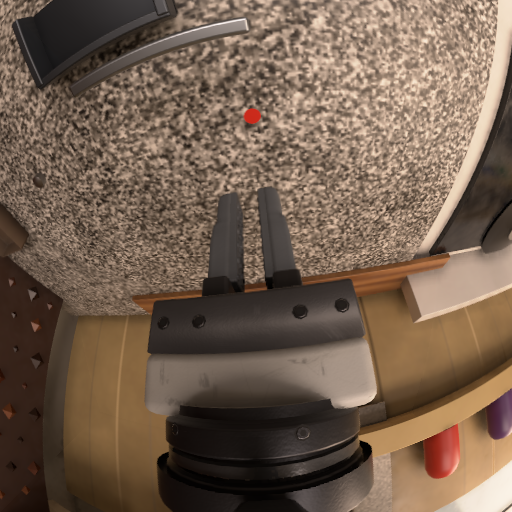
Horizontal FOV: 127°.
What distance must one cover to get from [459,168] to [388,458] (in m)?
0.61

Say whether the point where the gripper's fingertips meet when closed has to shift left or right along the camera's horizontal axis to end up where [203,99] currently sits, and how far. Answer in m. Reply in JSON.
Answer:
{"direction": "left", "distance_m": 0.050}

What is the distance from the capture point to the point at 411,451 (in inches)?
12.65

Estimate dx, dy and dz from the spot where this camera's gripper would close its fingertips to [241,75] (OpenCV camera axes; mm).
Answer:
(-10, -143, 47)

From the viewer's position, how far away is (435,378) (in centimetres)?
41.3

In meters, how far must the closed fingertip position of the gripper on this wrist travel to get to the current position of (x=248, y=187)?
0.18

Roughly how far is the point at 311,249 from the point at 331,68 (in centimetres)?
30.1

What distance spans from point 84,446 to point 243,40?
994 millimetres

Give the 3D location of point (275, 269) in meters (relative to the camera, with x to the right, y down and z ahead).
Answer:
(0.007, 0.005, 0.087)

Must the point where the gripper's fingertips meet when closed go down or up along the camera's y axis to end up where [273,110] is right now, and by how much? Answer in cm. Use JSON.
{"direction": "up", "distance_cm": 12.1}

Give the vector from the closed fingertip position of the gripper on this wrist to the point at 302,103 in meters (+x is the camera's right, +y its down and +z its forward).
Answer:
(0.052, -0.128, 0.074)

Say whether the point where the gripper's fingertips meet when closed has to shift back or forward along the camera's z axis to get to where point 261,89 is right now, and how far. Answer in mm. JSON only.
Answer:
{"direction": "forward", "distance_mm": 61}

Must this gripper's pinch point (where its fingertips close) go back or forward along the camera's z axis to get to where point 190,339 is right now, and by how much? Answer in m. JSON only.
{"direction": "back", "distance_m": 0.061}

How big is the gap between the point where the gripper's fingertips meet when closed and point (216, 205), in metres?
0.20

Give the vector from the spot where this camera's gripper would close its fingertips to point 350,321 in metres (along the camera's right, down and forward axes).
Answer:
(0.031, 0.050, -0.065)

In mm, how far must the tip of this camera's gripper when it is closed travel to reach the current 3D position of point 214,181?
174

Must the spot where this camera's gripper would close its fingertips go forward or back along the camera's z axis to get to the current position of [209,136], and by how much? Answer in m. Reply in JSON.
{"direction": "forward", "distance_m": 0.102}

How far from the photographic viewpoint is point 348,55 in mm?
152

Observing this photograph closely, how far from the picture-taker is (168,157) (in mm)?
244

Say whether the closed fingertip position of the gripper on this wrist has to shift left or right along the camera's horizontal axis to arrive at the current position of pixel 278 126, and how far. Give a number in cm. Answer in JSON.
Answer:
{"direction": "right", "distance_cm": 2.8}
